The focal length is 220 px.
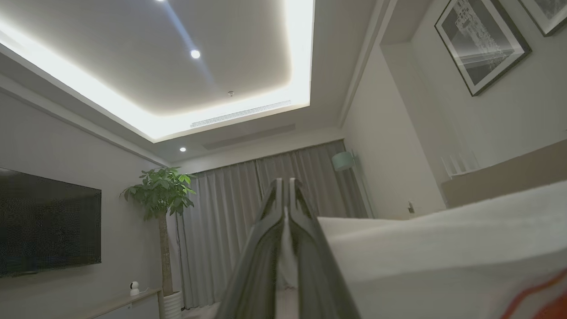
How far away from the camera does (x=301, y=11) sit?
6.366ft

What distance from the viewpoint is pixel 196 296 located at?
10.216ft

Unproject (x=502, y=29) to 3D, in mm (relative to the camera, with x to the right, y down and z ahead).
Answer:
(1145, -680, 1114)

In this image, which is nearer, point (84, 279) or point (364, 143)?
point (84, 279)

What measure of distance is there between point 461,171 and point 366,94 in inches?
50.89

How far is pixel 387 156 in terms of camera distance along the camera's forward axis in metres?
2.27

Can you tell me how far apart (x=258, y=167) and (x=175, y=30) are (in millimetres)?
2207

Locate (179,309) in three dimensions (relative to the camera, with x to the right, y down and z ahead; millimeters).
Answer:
(-1212, 1737, 2484)

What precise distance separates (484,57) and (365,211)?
2.48 meters

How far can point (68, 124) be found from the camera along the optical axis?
81.59 inches

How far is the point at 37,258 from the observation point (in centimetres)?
143.5

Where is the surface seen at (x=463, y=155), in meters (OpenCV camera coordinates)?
(1.290, -0.029, 1.560)

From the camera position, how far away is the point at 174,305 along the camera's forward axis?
242.9 centimetres

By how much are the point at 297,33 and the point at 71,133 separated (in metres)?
2.37

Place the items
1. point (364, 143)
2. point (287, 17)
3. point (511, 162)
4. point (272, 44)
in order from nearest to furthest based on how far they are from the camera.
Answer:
1. point (511, 162)
2. point (287, 17)
3. point (272, 44)
4. point (364, 143)

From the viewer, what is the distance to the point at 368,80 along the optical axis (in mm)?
2321

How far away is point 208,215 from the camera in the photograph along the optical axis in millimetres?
3474

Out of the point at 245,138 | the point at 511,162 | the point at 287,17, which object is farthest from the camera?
the point at 245,138

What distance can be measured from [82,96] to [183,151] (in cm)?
157.9

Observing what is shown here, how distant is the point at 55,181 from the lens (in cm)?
173.3

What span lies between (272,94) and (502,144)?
7.697 feet

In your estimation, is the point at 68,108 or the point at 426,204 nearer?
the point at 426,204

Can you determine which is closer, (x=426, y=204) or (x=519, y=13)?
(x=519, y=13)
